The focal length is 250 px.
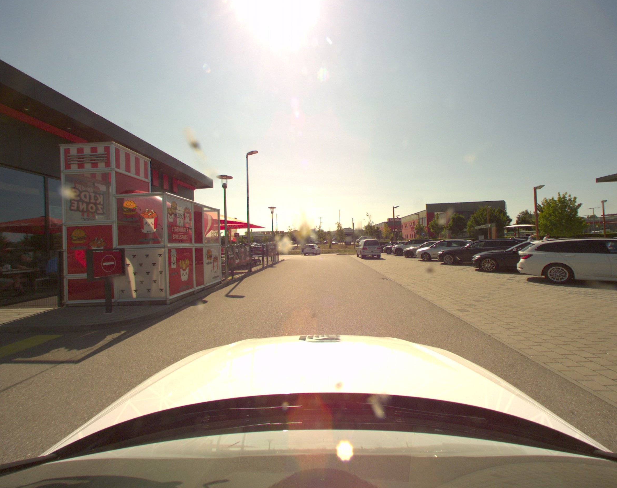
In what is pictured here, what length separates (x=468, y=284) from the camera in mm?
8502

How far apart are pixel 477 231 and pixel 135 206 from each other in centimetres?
4524

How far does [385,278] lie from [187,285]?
24.4 feet

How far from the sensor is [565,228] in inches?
808

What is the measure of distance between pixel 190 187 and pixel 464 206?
79.3 m

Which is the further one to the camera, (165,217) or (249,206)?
(249,206)

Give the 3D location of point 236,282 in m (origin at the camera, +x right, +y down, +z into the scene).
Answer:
(-2.67, 1.41, 9.56)

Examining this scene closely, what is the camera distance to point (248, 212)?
1273 cm

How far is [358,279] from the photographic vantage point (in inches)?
400

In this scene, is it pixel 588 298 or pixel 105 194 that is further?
pixel 105 194

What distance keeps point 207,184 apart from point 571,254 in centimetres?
2057

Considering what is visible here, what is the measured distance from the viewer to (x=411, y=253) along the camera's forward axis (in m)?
21.7

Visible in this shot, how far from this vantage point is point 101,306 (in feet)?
19.6

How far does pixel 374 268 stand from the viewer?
14.5 metres

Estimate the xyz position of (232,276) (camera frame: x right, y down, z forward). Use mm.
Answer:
(-2926, 1258, 9988)

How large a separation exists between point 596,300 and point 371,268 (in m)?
9.28

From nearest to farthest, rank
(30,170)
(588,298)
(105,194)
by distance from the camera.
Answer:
(588,298)
(105,194)
(30,170)

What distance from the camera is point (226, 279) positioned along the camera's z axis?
31.3ft

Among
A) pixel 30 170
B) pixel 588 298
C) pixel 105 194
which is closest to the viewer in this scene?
pixel 588 298

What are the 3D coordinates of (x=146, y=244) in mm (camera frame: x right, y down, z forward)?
(-4438, 22, 7121)

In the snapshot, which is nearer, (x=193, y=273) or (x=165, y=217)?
(x=165, y=217)

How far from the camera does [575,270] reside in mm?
7670

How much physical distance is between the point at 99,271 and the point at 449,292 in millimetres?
9078
